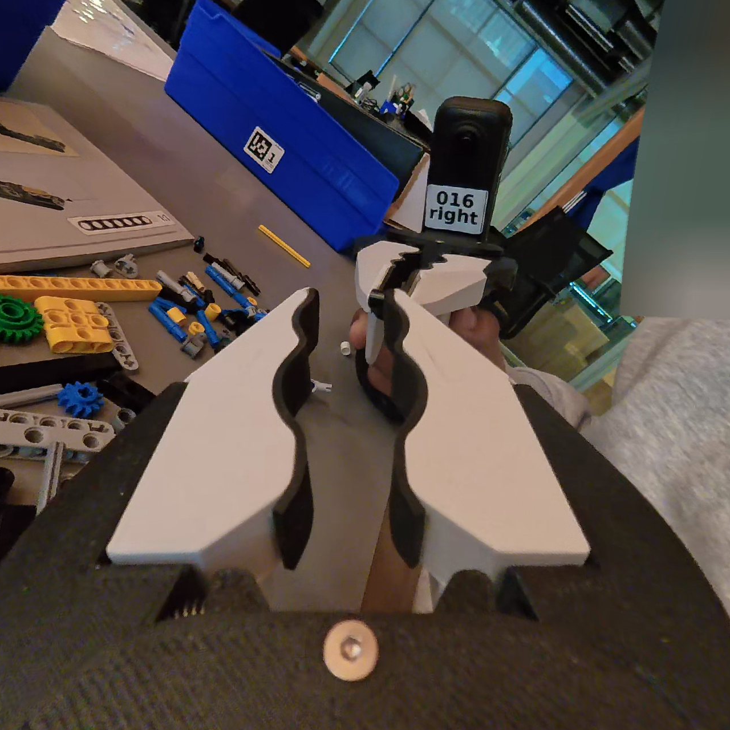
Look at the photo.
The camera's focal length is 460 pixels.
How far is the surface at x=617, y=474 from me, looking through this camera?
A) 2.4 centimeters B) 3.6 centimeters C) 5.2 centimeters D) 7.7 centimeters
D)
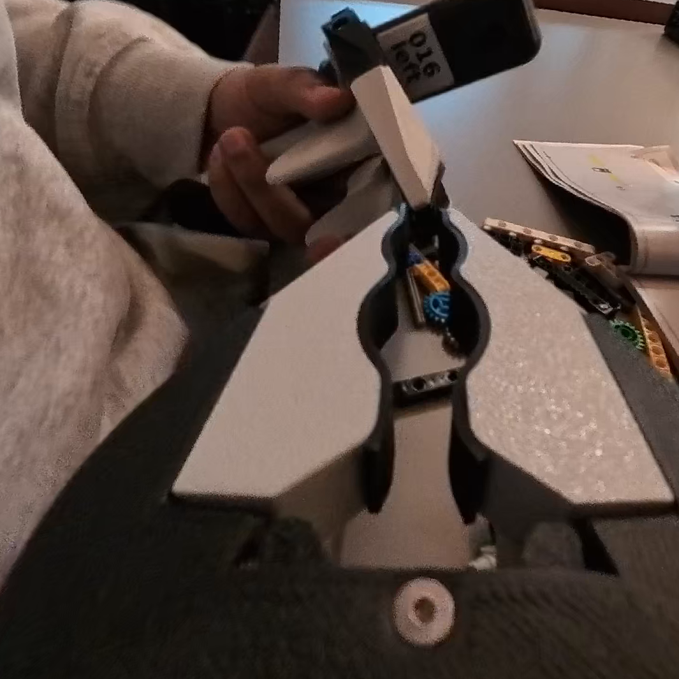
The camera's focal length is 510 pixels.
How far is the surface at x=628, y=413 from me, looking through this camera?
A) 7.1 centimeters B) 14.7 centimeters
A)
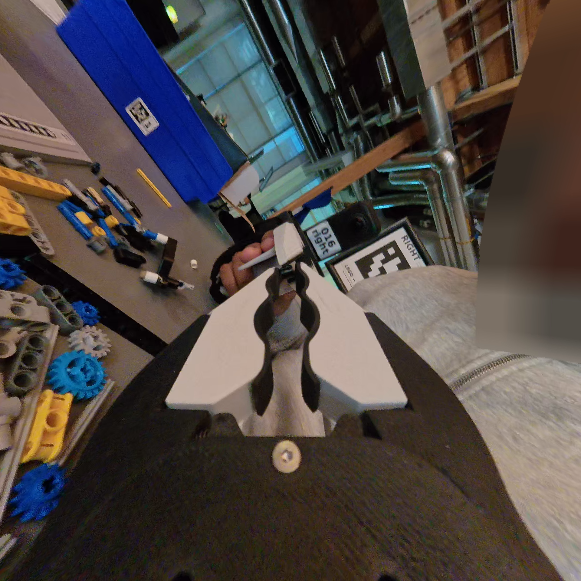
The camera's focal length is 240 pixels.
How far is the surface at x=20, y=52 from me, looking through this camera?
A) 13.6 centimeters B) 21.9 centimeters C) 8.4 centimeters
B)
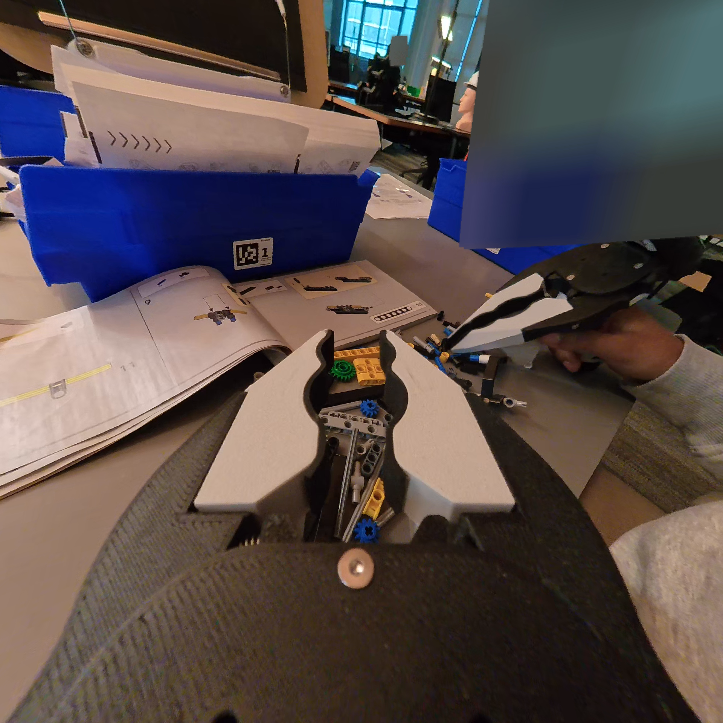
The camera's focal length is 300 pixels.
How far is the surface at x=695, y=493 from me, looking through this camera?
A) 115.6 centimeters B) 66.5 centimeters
A)
